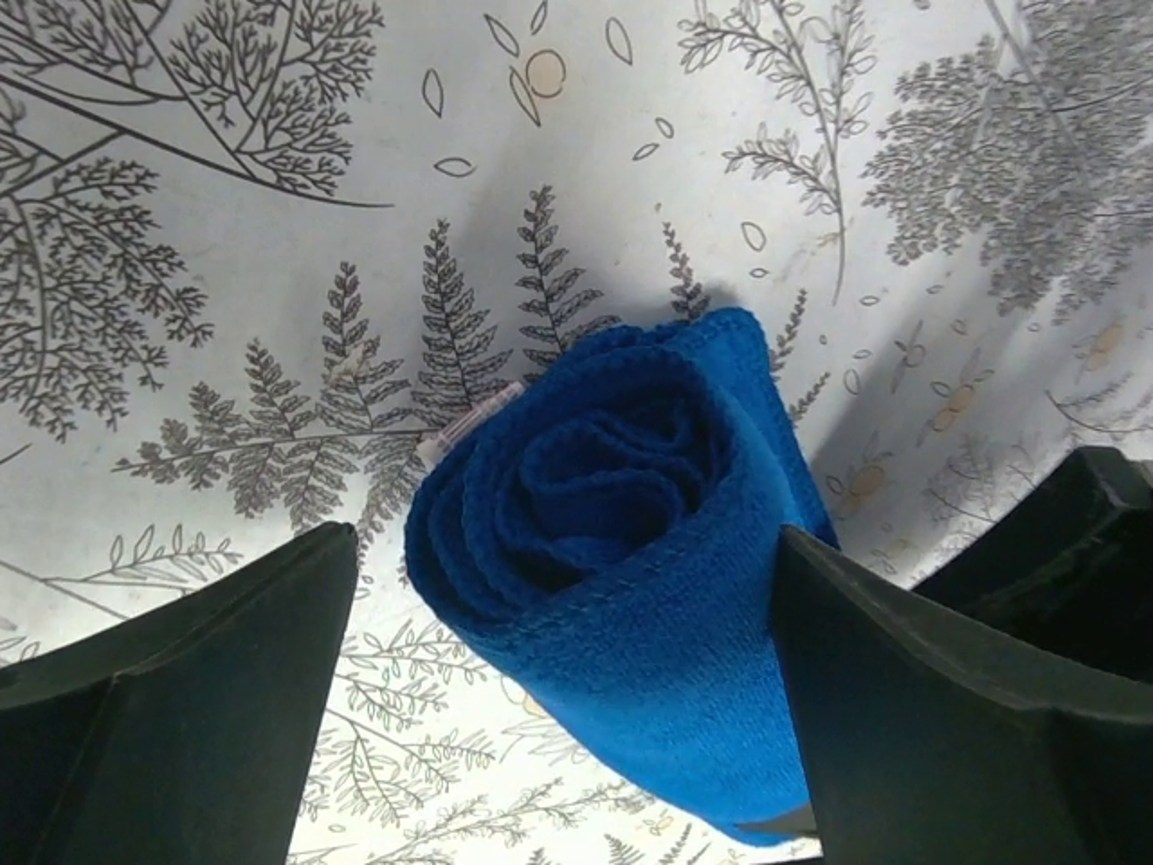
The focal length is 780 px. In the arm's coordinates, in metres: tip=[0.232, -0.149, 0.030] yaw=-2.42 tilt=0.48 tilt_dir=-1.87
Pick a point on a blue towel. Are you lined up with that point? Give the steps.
Blue towel: at (602, 512)
Where the gripper would land: (557, 541)
Offset right in the picture ≈ 0.007 m
Offset up in the picture ≈ 0.008 m
Picture right, in the arm's axes = (cos(yaw), sin(yaw)) = (cos(-2.42), sin(-2.42)) = (-0.751, -0.661)
Picture up, in the arm's axes = (-sin(yaw), cos(yaw)) = (0.661, -0.751)
Move = offset right × picture right + offset up × picture up = 0.007 × (-0.751, -0.661) + 0.008 × (0.661, -0.751) = (0.000, -0.011) m
Goal = tip + move = (0.232, -0.149) + (0.000, -0.011) = (0.232, -0.160) m
Distance to move = √(0.000² + (-0.011)²) = 0.011 m
Lined up (within 0.02 m)? 0.011 < 0.02, so yes
